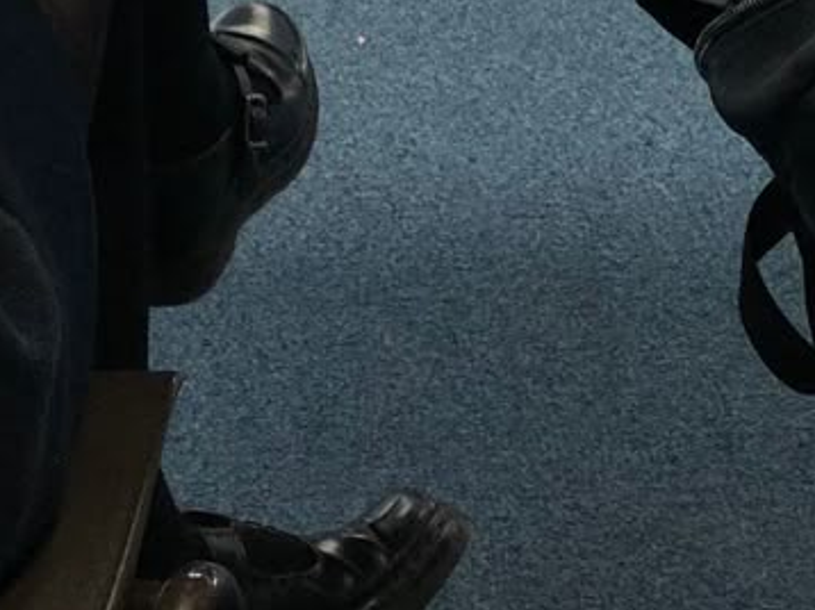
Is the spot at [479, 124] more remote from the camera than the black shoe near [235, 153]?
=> yes
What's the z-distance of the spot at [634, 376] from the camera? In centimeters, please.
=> about 199.4 centimeters
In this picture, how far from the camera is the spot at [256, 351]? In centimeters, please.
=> about 203.6 centimeters
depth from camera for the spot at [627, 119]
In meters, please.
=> about 2.254 meters
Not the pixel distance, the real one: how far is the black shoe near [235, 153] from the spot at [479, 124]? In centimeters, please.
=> about 46.9 centimeters
